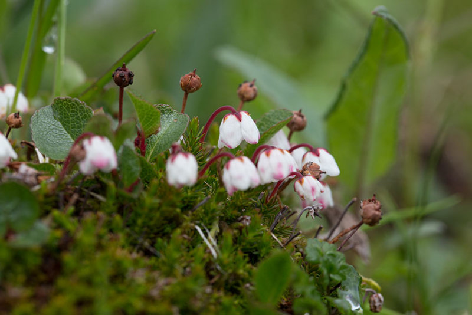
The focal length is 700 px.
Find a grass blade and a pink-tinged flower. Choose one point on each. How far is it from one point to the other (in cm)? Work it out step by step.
Grass blade: pixel (115, 65), depth ≈ 11.5 cm
Pink-tinged flower: pixel (275, 165), depth ≈ 9.9 cm
Offset in the image plane ≈ 3.0 cm
Depth offset = 11.5 − 9.9 = 1.6 cm
Straight-line distance = √(offset in the image plane² + depth offset²) = √(3.0² + 1.6²) = 3.4 cm
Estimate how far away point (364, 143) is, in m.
0.154
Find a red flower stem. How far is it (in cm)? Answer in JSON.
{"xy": [69, 158], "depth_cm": 9.5}
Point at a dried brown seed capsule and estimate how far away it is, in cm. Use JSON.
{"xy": [371, 211], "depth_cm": 10.2}
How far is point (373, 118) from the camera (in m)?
0.150
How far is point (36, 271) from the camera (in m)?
0.083
